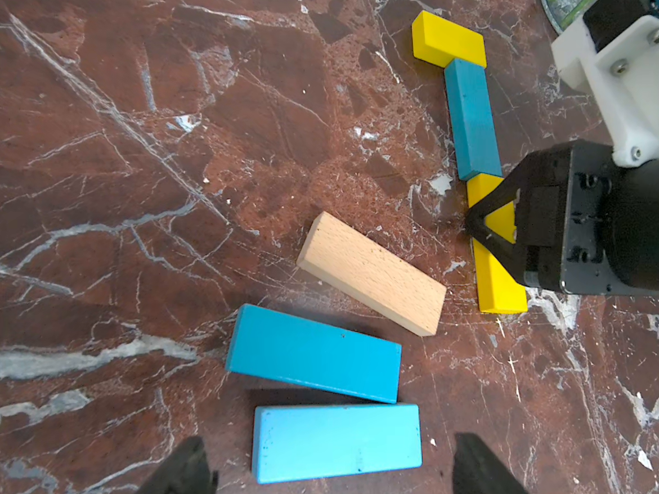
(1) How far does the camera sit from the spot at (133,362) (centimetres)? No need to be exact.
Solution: around 17 cm
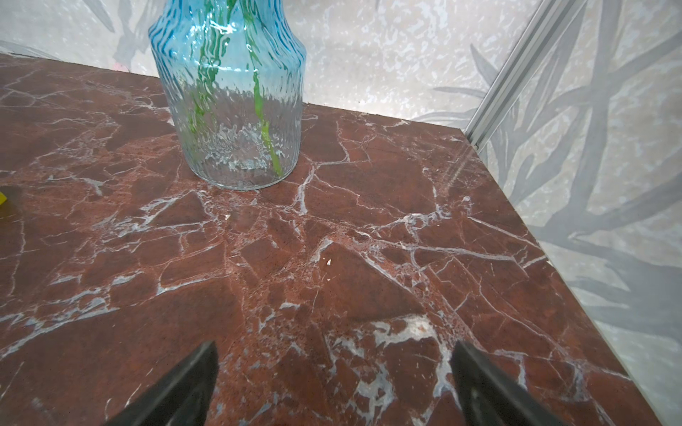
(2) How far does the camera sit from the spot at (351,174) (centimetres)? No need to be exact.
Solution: around 30 cm
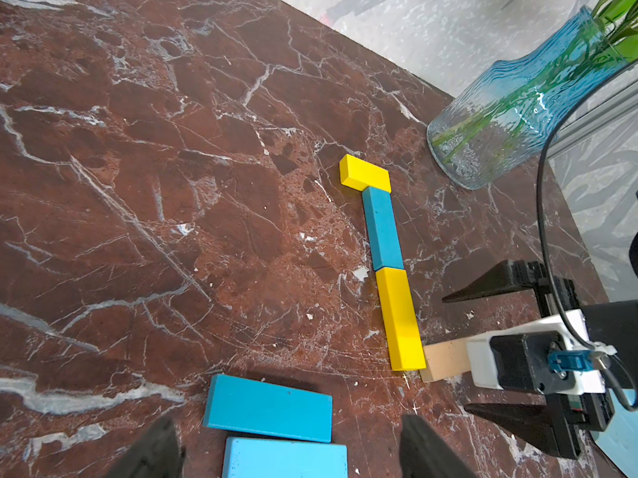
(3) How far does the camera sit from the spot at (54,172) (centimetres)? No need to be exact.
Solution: around 20 cm
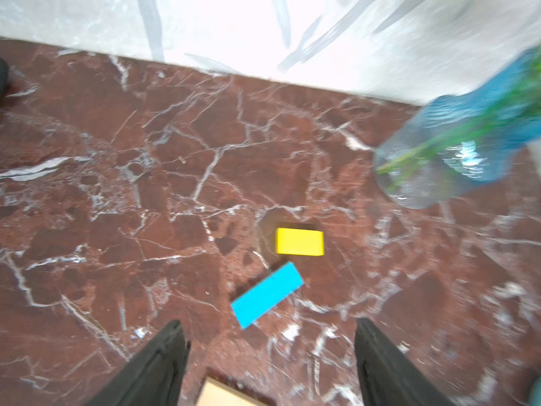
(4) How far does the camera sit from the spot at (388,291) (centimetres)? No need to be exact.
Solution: around 33 cm
